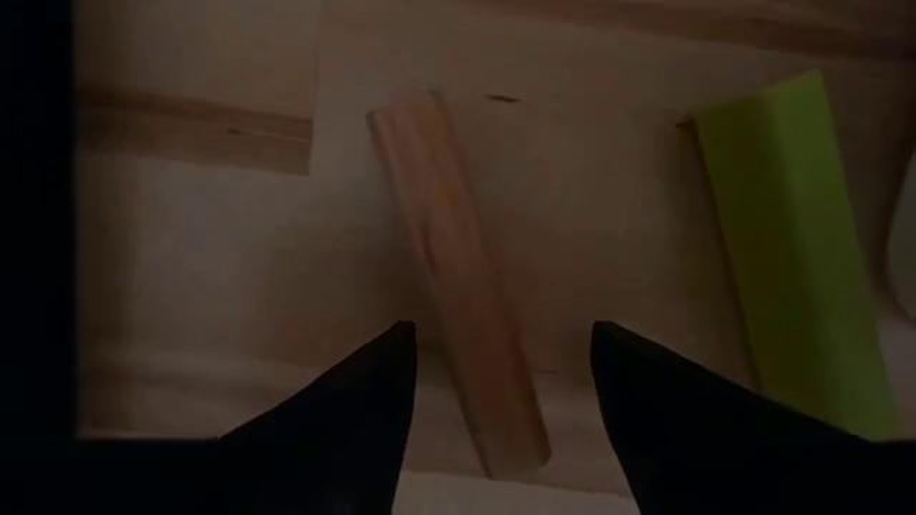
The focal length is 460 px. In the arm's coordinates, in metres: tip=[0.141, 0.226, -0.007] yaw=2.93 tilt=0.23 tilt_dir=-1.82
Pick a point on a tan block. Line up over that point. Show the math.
Tan block: pixel (458, 279)
Spot straight below the gripper: (504, 342)
Error right in the image ≈ -0.010 m
Error up in the image ≈ 0.015 m
Image right, in the arm's axes = (cos(yaw), sin(yaw)) = (cos(2.93), sin(2.93)) = (-0.978, 0.210)
Image up, in the arm's axes = (-sin(yaw), cos(yaw)) = (-0.210, -0.978)
Move = error right × image right + error up × image up = -0.010 × (-0.978, 0.210) + 0.015 × (-0.210, -0.978) = (0.007, -0.017) m
Goal = tip + move = (0.141, 0.226) + (0.007, -0.017) = (0.148, 0.209) m
Length of the move = √(0.007² + (-0.017)²) = 0.018 m
Already lined up (within 0.02 m)? 0.018 < 0.02, so yes
